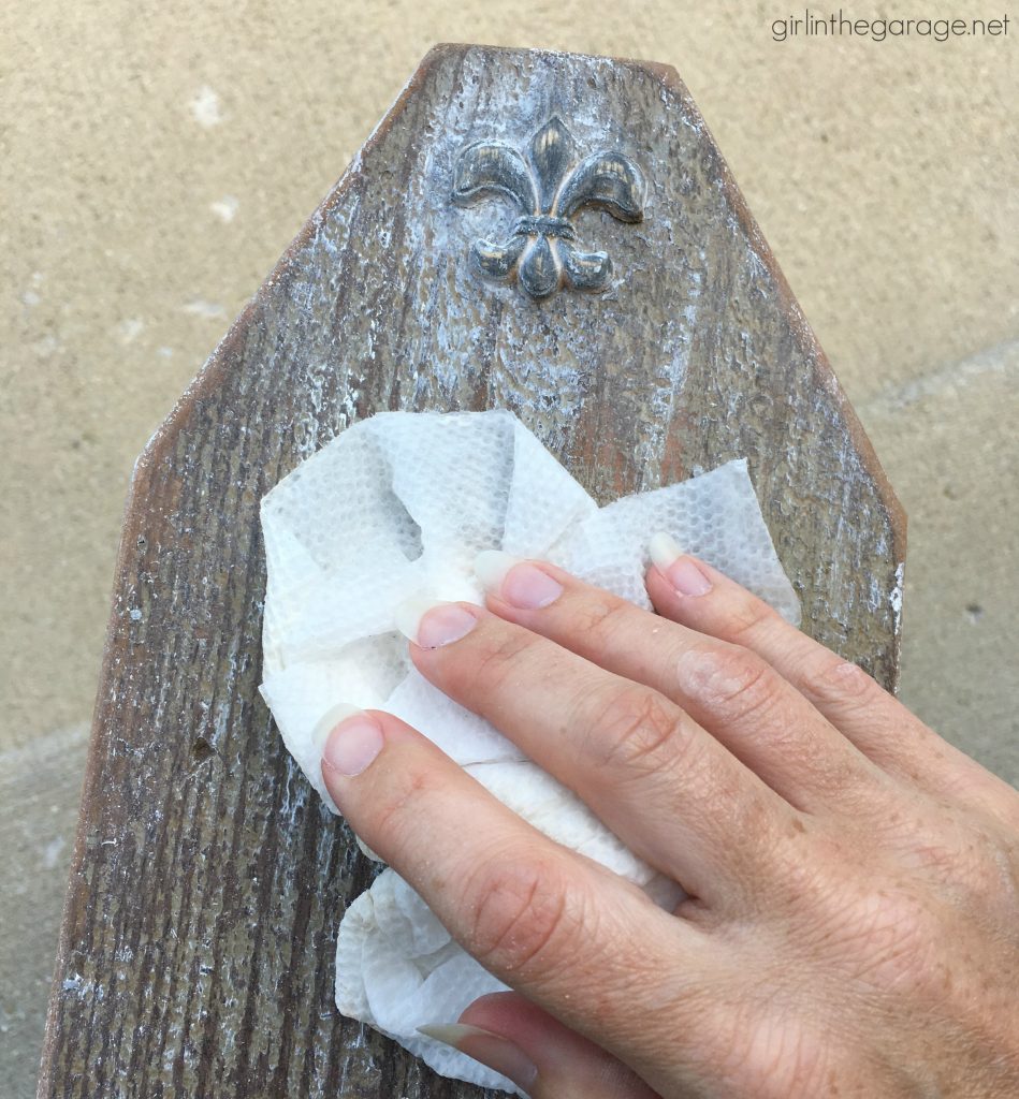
Width across the white paper towel at x=361, y=658, please. (in centimeters) Use a full sentence. From the image, the width of the white paper towel at x=361, y=658 is estimated at 12.6 centimeters.
width of the silver fleur-de-lis ornament? (in centimeters) Use a full sentence. The physical width of the silver fleur-de-lis ornament comes out to 4.1 centimeters.
dist the white paper towel at x=361, y=658 to the silver fleur-de-lis ornament at x=548, y=207? (in centimeters) Use a full sentence. distance from the white paper towel at x=361, y=658 to the silver fleur-de-lis ornament at x=548, y=207 is roughly 10.5 centimeters
